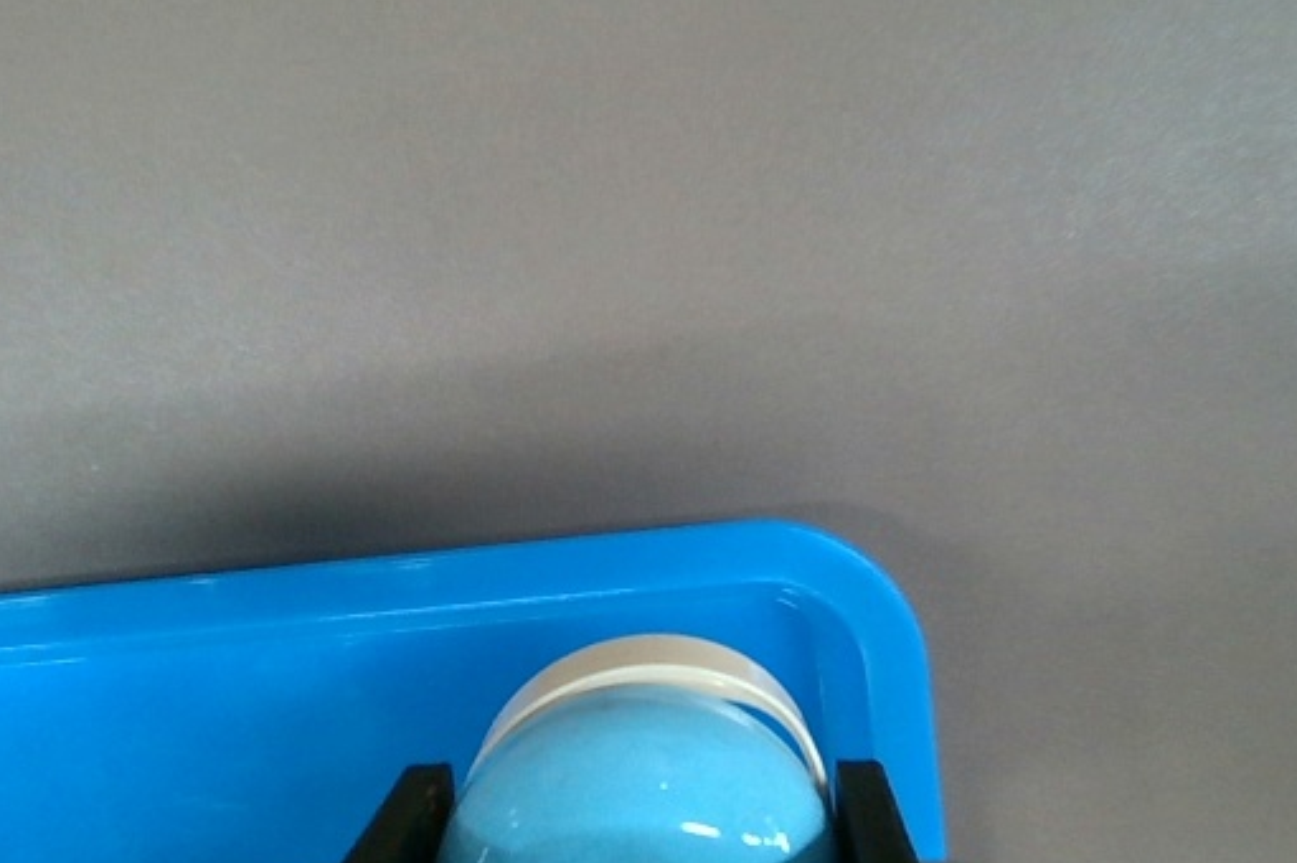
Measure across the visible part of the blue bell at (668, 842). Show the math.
Actual size ≈ 5.3 cm
Edge pixels: (442, 842), (836, 842)
Size in pixels = 836 - 442 = 394 px
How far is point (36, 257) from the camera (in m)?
0.26
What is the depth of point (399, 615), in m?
0.23
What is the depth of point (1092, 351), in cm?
23.7
